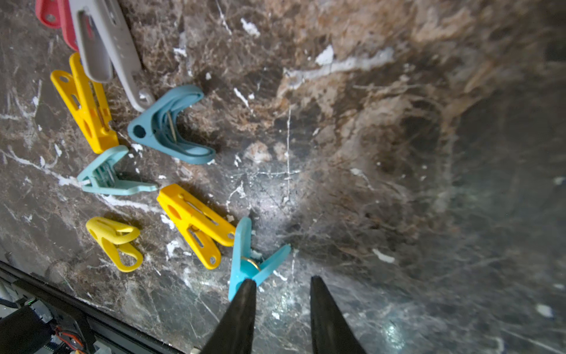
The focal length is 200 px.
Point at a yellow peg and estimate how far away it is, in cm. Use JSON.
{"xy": [93, 117], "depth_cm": 12.7}
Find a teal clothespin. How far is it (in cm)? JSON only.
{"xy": [99, 177], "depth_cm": 14.2}
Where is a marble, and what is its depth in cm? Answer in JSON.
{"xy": [390, 160], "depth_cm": 8.1}
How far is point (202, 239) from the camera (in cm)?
12.7
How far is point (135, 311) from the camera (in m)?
0.21
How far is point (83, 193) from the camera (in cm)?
18.1
